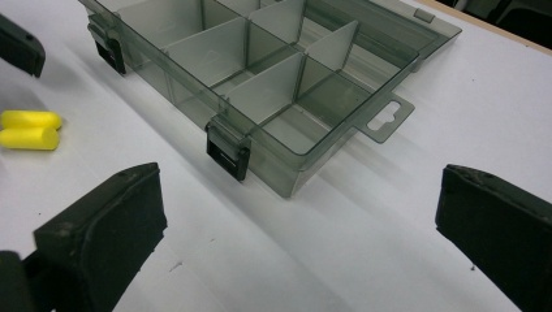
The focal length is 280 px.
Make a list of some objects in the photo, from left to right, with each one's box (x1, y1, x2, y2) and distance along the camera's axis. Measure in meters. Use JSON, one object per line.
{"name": "yellow foam earplug", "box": [0, 127, 59, 151], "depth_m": 0.145}
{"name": "yellow foam earplug", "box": [0, 110, 62, 129], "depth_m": 0.150}
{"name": "clear gray plastic organizer box", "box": [79, 0, 461, 198], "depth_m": 0.169}

